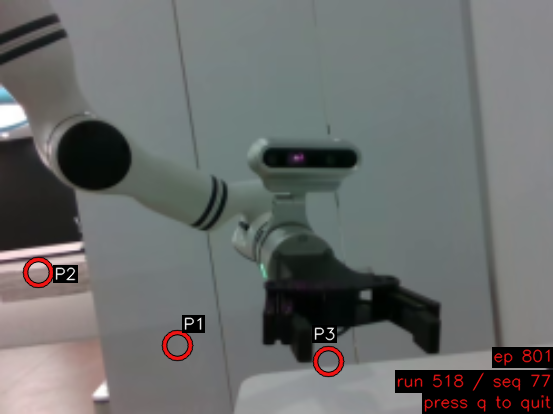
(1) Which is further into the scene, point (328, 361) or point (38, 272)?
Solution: Point (38, 272) is farther.
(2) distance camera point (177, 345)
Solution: The camera is 1.58 m from point (177, 345).
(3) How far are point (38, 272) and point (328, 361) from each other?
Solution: I'd say 3.59 m.
